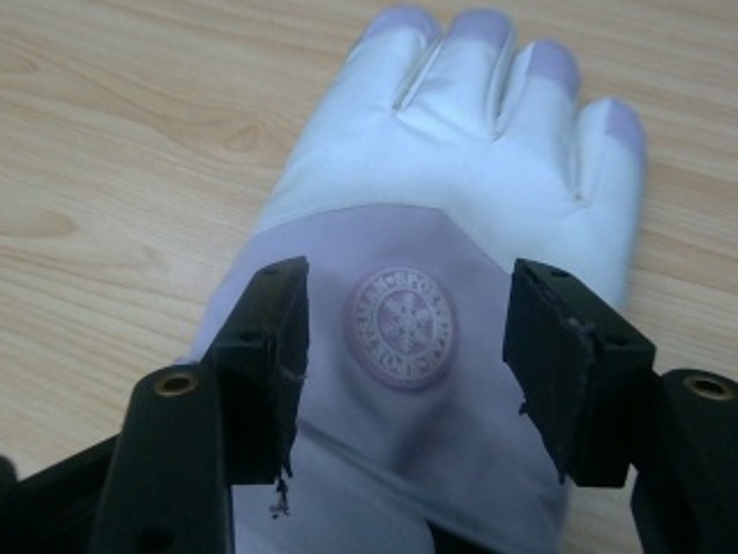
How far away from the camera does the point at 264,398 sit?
0.07m

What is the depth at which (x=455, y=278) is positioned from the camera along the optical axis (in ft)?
0.36

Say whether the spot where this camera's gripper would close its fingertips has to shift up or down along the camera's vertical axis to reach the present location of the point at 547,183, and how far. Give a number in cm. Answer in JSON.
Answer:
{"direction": "up", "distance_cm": 3.1}

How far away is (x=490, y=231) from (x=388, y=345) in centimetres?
3.8

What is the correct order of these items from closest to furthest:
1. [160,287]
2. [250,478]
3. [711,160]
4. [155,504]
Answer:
[155,504]
[250,478]
[160,287]
[711,160]

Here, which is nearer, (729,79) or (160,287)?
(160,287)

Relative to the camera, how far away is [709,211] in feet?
0.58

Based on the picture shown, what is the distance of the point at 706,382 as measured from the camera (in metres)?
0.07

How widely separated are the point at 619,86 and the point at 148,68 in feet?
0.65

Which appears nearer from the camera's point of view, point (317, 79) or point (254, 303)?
point (254, 303)

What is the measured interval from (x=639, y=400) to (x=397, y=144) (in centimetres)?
8.3

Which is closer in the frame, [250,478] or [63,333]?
[250,478]

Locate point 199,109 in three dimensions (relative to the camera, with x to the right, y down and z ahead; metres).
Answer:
(-0.068, -0.068, 0.200)

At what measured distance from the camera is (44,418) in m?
0.14

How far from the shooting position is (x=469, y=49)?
0.16m

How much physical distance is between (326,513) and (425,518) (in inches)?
0.73

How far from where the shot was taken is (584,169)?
0.457ft

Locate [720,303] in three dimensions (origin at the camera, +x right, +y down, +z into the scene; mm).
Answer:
(111, 8, 160)

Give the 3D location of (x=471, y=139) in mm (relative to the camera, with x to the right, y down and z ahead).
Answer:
(27, -37, 134)

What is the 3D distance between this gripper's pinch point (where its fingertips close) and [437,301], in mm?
11

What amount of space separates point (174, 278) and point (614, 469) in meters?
0.14

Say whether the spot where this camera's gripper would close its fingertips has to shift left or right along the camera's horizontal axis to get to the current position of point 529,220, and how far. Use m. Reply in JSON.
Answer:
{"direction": "right", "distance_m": 0.032}

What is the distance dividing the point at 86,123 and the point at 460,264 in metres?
0.17

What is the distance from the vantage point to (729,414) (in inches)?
2.42

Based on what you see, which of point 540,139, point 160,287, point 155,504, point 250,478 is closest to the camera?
point 155,504

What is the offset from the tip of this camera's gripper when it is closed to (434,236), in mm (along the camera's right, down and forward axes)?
(8, -15, -1)

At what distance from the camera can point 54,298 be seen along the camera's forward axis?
16.2cm
